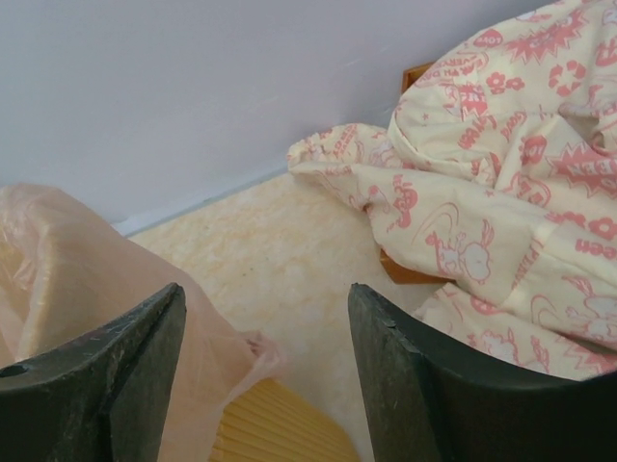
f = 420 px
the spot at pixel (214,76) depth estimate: 51 centimeters
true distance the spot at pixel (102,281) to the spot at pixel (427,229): 24 centimeters
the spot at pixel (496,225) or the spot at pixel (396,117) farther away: the spot at pixel (396,117)
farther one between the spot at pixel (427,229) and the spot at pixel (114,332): the spot at pixel (427,229)
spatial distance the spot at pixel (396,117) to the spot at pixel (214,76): 24 centimeters
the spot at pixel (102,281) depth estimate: 16 centimeters
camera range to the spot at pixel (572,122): 31 centimeters
